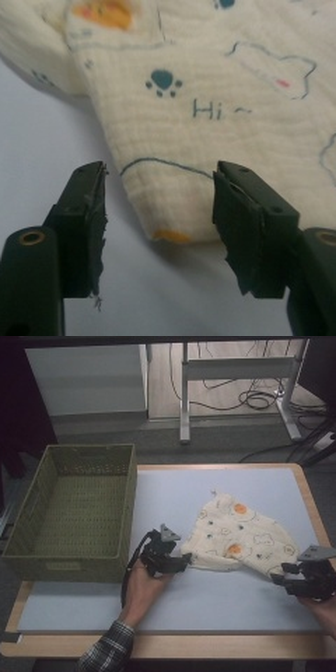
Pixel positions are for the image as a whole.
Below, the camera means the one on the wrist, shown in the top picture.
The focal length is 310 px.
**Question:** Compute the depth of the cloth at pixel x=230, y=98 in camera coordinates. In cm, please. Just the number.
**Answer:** 16.0

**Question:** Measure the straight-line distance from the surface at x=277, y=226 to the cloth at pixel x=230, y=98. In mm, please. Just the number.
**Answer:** 102

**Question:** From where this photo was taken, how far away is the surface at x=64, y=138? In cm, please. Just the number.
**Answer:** 16.0

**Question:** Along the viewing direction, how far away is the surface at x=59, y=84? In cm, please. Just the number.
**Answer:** 17.2

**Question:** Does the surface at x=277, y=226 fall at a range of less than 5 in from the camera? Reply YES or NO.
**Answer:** YES.

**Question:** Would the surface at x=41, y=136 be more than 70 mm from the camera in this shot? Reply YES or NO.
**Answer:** YES.

